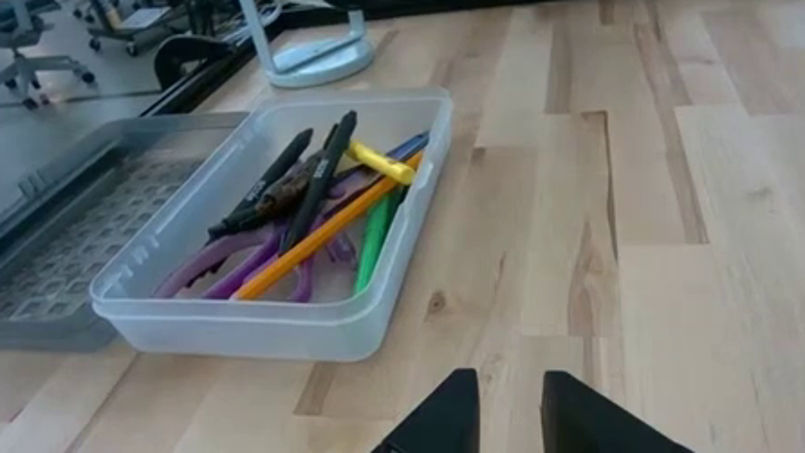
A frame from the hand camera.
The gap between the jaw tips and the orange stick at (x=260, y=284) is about 7.9 inches.
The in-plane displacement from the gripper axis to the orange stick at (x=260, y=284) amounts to 4.1 inches left and 1.4 inches down.
